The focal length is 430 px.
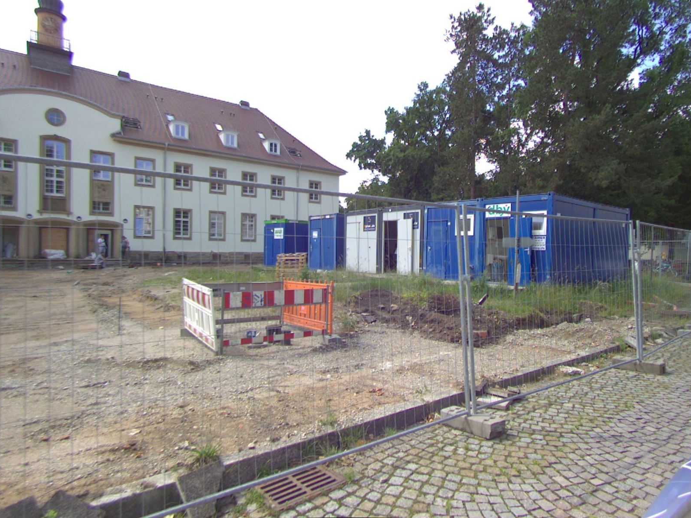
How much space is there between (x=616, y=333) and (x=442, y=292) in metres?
4.24

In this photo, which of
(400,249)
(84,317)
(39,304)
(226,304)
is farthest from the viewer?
(400,249)

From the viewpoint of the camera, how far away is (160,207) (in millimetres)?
35075

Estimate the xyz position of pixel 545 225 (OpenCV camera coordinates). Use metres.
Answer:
(5.82, -0.94, 12.34)

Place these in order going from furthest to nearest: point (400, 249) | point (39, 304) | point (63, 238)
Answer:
point (63, 238) → point (400, 249) → point (39, 304)

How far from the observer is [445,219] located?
15239 millimetres

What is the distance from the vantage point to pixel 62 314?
38.8ft

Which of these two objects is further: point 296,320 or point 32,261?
point 32,261

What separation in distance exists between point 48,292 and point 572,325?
18897mm

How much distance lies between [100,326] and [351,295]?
6.13 meters

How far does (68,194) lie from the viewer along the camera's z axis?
3128 centimetres

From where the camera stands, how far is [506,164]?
110ft

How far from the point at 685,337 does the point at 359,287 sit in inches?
293

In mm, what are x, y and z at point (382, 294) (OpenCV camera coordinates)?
(1000, 914, 11541)

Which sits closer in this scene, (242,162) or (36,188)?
(36,188)

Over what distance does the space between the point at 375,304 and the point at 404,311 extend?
1521 mm

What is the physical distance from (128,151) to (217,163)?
7037mm

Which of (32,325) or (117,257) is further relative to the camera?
(117,257)

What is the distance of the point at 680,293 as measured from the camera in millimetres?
13605

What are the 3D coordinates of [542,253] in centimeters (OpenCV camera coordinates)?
(575, -15, 1240)

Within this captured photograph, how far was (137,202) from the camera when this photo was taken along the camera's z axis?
112ft

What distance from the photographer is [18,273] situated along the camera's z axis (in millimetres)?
24862

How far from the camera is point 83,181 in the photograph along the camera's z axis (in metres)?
31.9
